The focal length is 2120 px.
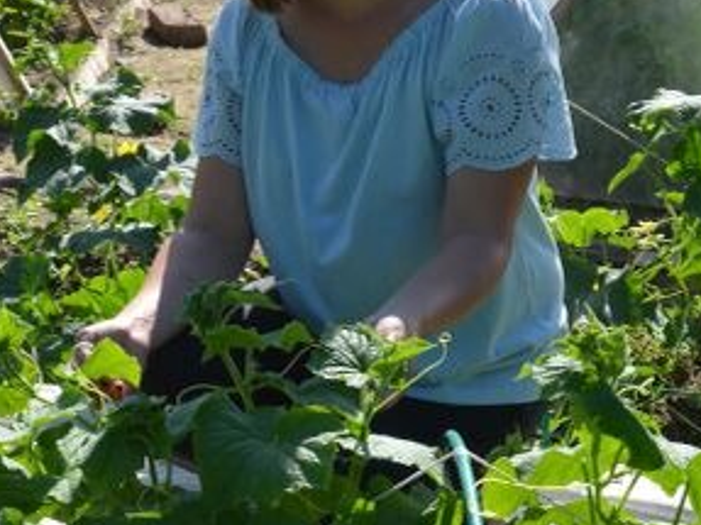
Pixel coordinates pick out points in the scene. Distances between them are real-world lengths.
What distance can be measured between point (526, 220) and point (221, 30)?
2.04 ft

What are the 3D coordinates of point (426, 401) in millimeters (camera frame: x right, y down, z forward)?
(120, 221, 3366)

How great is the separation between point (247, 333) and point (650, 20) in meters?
3.46

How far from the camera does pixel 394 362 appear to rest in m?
2.39

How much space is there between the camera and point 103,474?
7.87 ft

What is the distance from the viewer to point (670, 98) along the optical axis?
170 inches

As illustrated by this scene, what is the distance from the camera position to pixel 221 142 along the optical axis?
3.58 meters

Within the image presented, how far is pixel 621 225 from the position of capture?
421cm

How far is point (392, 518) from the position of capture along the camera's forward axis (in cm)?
242

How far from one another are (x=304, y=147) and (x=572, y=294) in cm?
99

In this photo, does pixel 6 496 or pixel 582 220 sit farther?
pixel 582 220

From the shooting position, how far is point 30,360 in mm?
2884

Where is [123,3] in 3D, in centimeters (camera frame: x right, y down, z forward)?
(-89, -101, 830)

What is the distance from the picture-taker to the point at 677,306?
178 inches

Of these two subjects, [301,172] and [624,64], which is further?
[624,64]

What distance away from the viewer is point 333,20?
348 centimetres

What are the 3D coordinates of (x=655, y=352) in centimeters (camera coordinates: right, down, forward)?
(67, 20, 468)

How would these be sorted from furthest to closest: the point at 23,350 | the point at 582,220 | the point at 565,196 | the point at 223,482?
1. the point at 565,196
2. the point at 582,220
3. the point at 23,350
4. the point at 223,482

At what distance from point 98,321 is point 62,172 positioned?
1.32 m

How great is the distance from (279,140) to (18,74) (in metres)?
3.05

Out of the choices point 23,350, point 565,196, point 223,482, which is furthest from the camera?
point 565,196

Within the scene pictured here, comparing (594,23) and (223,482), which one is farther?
(594,23)

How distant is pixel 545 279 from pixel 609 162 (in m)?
2.33
